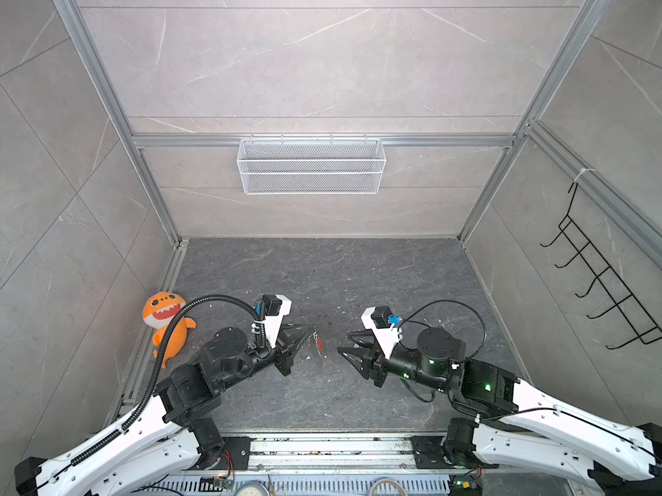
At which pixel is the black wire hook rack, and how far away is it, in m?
(594, 263), 0.722 m
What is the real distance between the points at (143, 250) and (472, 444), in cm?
106.4
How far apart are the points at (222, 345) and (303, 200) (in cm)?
76.0
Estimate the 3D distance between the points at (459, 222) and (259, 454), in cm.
108.3
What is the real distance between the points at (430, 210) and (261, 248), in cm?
67.3
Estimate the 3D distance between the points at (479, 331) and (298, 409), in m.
0.624
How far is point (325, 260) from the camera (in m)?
1.158
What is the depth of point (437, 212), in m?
1.174
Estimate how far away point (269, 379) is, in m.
0.871
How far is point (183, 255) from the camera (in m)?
1.190
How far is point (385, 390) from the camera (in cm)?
85.4
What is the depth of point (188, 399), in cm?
46.9
